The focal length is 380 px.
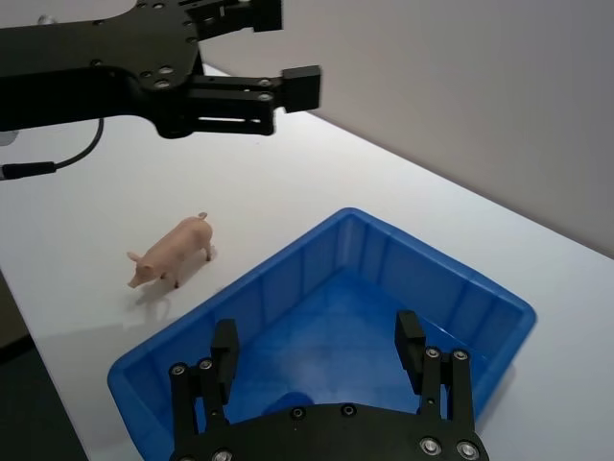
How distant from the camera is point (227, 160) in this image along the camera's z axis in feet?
1.821

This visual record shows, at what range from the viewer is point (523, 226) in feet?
1.510

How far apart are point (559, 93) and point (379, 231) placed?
26.1 centimetres

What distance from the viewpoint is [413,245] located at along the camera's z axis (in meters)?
0.321

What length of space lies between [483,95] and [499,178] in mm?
107

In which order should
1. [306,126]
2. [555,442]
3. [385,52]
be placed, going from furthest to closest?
[306,126] → [385,52] → [555,442]

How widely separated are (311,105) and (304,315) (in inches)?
8.50

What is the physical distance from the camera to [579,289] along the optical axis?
1.269 feet

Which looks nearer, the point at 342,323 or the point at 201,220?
the point at 342,323

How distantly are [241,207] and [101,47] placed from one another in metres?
0.315

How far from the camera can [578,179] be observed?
0.422 m

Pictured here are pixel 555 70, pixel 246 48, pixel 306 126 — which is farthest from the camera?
pixel 246 48

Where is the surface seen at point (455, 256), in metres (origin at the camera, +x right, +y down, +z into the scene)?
(0.166, 0.029, 0.419)

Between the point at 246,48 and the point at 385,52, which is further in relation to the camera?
the point at 246,48

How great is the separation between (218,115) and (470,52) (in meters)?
0.400

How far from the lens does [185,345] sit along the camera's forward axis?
10.20 inches

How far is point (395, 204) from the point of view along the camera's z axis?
1.603 feet

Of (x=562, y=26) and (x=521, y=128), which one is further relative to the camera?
(x=521, y=128)

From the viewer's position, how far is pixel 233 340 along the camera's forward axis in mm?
162

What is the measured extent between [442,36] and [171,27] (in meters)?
0.395

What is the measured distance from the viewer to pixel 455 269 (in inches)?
11.90

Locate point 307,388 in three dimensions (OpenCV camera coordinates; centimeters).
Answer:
(0.2, 12.3, 29.5)

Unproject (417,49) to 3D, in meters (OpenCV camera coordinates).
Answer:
(0.148, -0.239, 0.494)
